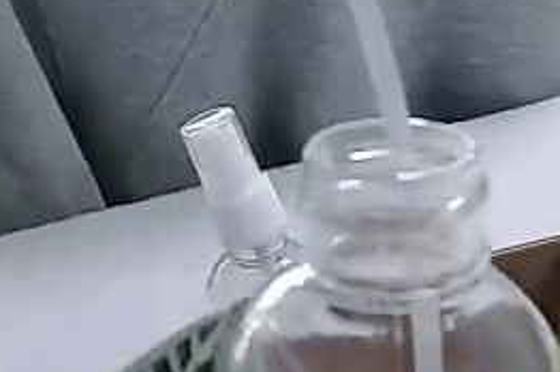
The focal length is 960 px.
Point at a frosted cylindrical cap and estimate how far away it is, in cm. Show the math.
Position in the image: (238, 191)
Edge pixels: (203, 194), (260, 171)
Size in the image = √((260 − 203)² + (194 − 171)²) = 61 px
Physical size ≈ 2.1 cm
Distance from the camera = focal length × physical size / size in the image = 960 × 2.1 / 61 = 33.0 cm
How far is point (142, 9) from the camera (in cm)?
57.3
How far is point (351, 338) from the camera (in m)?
0.103
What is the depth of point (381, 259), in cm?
10.2
